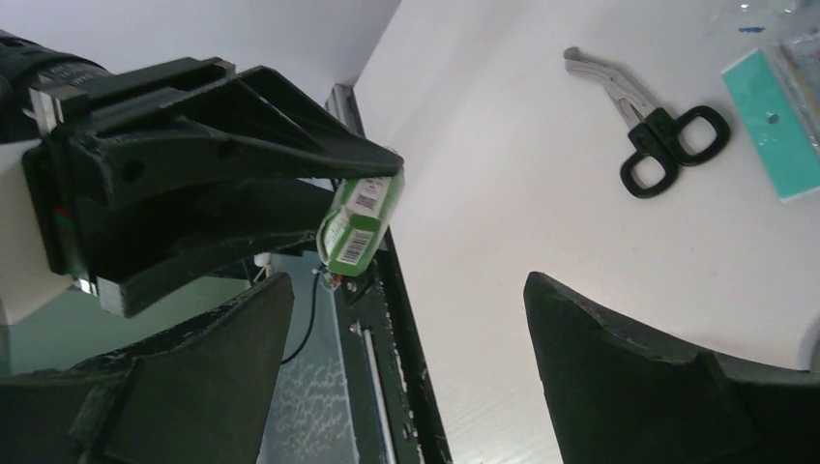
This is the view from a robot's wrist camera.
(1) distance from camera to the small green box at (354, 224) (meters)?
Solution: Approximately 0.163m.
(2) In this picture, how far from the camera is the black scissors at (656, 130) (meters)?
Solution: 0.256m from the camera.
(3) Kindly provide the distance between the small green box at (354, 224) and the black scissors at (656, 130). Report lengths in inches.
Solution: 8.1in
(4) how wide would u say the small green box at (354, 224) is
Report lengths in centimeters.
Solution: About 2.4cm, judging by the image.
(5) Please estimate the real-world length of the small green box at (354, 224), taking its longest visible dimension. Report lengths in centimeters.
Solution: It comes to about 4.5cm.
